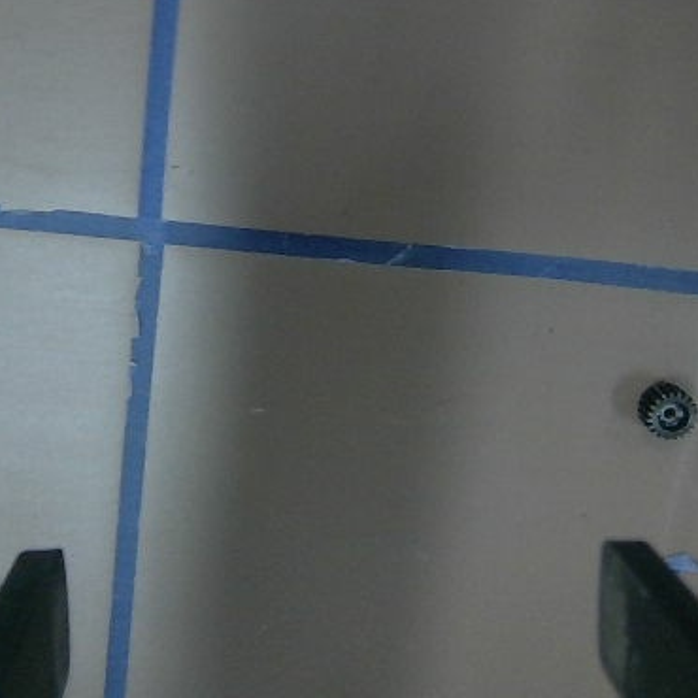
Quick check: width of the gear at pixel (666,410)?
22 millimetres
Estimate depth: the gear at pixel (666,410).
[A] 616 millimetres
[B] 369 millimetres
B
